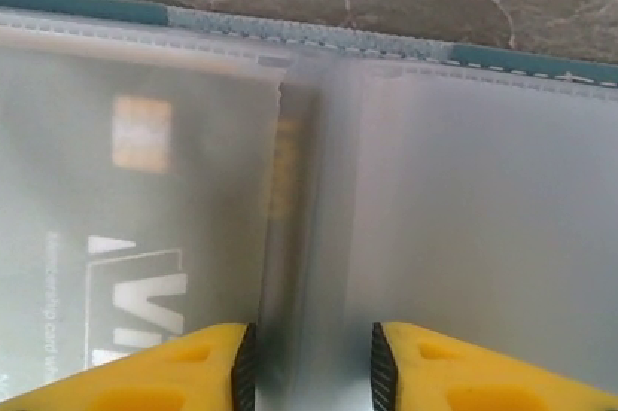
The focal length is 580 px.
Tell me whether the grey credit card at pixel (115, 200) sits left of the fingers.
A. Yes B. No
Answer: A
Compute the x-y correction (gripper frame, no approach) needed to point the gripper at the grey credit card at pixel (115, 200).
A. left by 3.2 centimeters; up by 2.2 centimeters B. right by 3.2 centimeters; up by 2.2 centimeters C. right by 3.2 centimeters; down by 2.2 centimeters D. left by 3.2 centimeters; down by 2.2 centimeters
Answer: A
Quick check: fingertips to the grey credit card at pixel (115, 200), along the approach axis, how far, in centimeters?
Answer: 0.9 centimeters.
